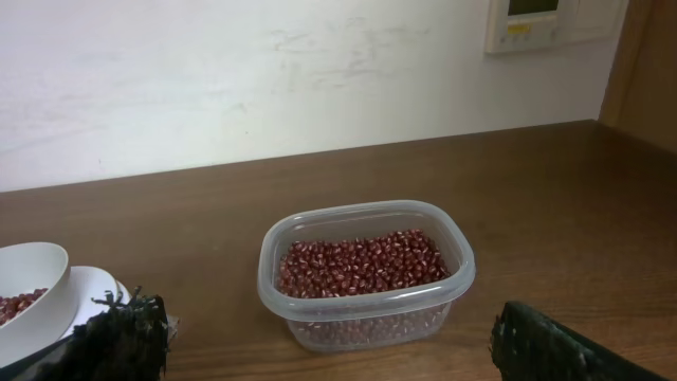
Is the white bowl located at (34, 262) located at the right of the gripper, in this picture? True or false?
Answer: False
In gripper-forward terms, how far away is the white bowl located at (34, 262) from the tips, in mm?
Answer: 169
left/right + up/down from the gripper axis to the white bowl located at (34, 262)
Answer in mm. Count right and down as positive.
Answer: -263, 109
